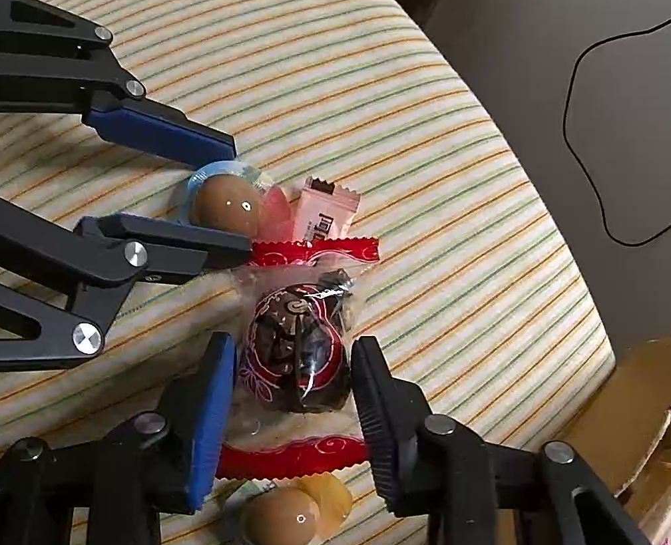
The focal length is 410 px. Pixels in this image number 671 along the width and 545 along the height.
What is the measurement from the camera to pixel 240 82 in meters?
0.16

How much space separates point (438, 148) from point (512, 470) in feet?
0.47

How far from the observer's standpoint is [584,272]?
19.65 inches

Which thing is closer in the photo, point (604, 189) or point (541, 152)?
point (604, 189)

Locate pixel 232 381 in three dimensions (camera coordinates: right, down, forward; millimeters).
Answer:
(-27, 30, 106)

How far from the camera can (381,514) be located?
0.14 meters

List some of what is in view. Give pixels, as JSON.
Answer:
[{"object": "clear red-edged candy packet", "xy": [297, 355]}]

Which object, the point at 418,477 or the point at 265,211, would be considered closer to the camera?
the point at 418,477

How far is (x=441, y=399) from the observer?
0.15m

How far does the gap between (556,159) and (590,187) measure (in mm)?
59

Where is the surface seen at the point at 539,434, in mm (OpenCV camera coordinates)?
(95, 75, 162)

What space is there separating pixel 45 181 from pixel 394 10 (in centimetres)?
19.7

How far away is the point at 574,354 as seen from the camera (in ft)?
0.57

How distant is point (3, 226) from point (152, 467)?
2.48 inches

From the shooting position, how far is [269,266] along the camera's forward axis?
0.14 m

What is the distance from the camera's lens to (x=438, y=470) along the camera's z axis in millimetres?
74

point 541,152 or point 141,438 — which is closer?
point 141,438

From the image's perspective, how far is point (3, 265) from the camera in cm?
7.7
